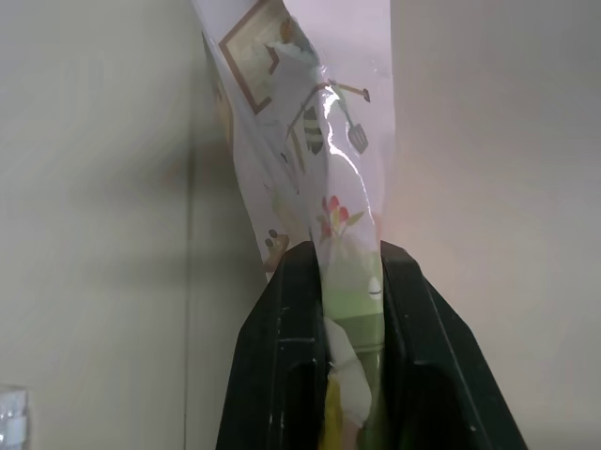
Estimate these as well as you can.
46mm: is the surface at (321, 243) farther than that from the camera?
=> yes
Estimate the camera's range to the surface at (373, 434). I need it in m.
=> That's 0.062m.
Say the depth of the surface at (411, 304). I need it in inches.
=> Close to 2.5in.
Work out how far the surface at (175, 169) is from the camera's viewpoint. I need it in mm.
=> 149mm, roughly.
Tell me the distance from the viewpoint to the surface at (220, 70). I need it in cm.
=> The surface at (220, 70) sits about 11.1cm away.
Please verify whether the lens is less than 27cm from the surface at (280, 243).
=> yes
